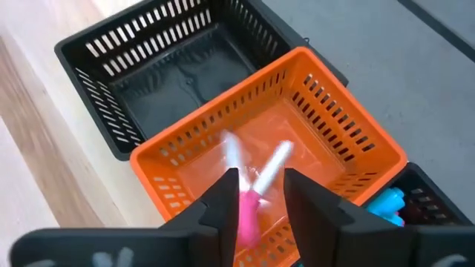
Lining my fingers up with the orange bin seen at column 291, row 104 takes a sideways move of 3.9 centimetres right.
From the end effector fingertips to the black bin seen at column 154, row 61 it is 18.4 centimetres.
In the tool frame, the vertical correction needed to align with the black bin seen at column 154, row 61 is 3.9 centimetres up.
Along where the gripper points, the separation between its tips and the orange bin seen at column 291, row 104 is 12.6 centimetres.
